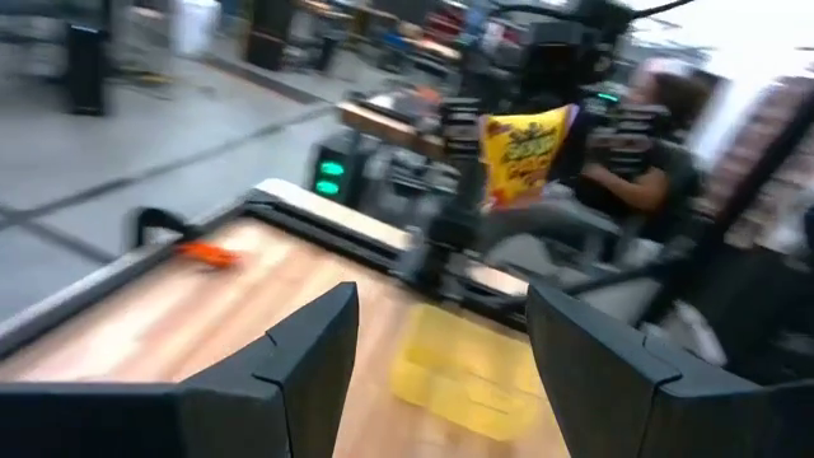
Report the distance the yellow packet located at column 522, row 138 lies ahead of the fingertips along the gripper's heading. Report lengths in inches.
8.8 in
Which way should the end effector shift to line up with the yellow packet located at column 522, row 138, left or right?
Right
